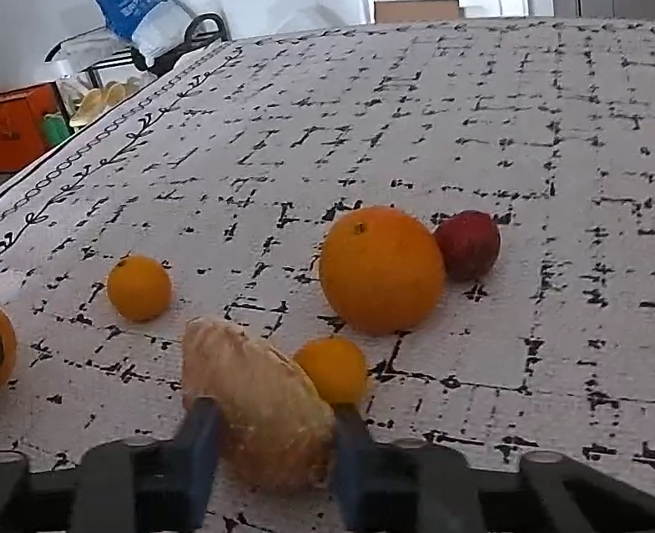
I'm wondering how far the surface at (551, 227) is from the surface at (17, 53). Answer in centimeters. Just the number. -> 244.7
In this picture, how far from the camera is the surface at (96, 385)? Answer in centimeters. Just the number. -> 20.6
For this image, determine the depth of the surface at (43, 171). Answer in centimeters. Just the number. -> 38.2
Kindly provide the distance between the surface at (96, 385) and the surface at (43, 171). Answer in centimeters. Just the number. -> 23.2
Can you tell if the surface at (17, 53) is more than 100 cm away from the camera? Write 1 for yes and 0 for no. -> 1
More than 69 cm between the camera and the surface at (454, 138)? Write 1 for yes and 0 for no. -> 0
